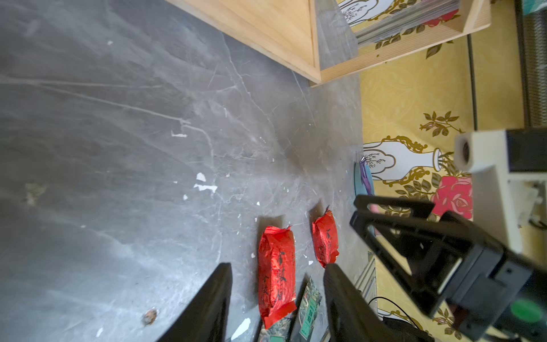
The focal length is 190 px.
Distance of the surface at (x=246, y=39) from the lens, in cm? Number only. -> 20.1
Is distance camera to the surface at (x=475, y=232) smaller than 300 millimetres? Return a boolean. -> true
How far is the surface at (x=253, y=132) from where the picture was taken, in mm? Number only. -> 233
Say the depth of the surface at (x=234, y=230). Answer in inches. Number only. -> 8.0
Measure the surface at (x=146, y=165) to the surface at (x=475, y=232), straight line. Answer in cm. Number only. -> 25.1
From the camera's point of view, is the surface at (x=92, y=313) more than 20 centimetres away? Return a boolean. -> false
